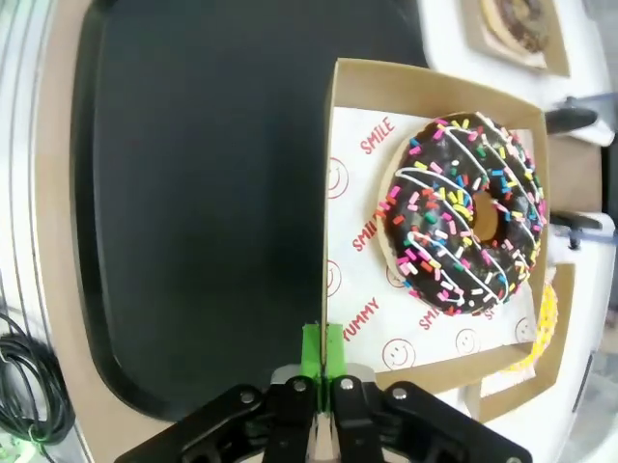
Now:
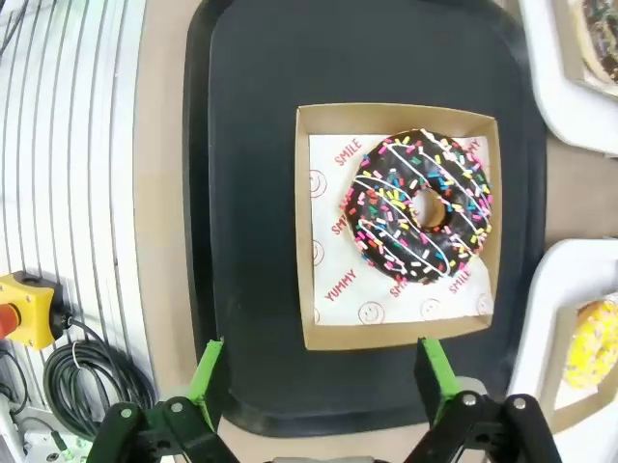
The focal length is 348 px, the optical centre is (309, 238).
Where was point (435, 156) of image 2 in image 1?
moved
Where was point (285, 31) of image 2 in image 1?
[172, 12]
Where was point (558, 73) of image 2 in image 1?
[461, 41]
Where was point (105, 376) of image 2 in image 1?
[30, 371]
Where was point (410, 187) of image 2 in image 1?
moved
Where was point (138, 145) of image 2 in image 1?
[37, 126]
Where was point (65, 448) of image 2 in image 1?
[1, 446]
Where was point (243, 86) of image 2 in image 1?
[130, 65]
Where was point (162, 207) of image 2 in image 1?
[55, 184]
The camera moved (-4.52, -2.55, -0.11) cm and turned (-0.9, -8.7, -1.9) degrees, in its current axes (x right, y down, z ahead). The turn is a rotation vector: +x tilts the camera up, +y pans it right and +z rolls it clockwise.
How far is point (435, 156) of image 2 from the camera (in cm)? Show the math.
In image 1: it moved, so can't triangulate
Depth by eye ≈ 18.8 cm
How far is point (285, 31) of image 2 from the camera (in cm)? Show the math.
In image 1: (172, 12)
Lens distortion: too large to triangulate
Depth by eye ≈ 20.9 cm
